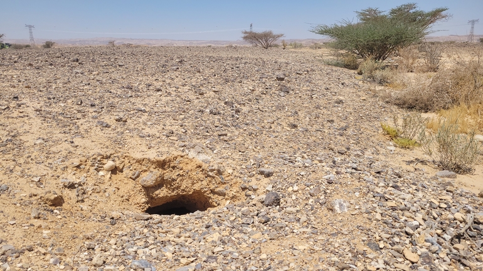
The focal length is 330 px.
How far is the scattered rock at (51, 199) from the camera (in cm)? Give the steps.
Edges: (42, 199), (63, 199)
True size: about 19.9 cm
Apparent size = 63 - 42 = 21 px
Distance from the camera = focal length * true size / apparent size = 330 * 19.9 / 21 = 312.7 cm
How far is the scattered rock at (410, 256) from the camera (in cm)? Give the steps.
Edges: (402, 251), (418, 261)
True size: about 13.8 cm
Apparent size = sqrt((418 - 402)^2 + (261 - 251)^2) = 19 px
Distance from the camera = focal length * true size / apparent size = 330 * 13.8 / 19 = 239.7 cm
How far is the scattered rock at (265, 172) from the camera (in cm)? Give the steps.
Edges: (258, 171), (273, 173)
True size: about 16.5 cm
Apparent size = sqrt((273 - 258)^2 + (173 - 171)^2) = 15 px
Distance from the camera = focal length * true size / apparent size = 330 * 16.5 / 15 = 363.0 cm
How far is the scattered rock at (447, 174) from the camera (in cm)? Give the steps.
Edges: (436, 173), (456, 175)
True size: about 23.0 cm
Apparent size = sqrt((456 - 436)^2 + (175 - 173)^2) = 20 px
Distance from the camera = focal length * true size / apparent size = 330 * 23.0 / 20 = 379.5 cm
